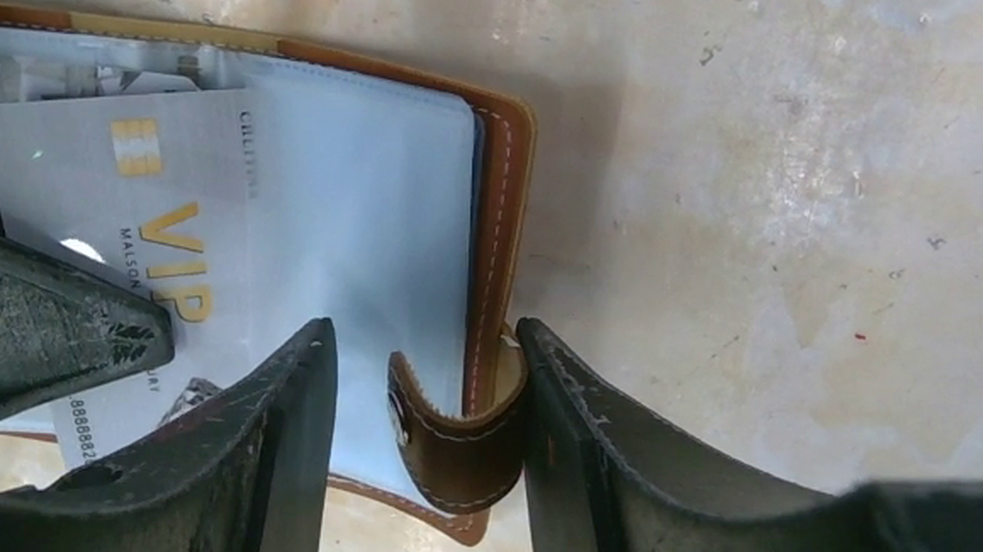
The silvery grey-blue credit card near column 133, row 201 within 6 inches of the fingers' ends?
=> Yes.
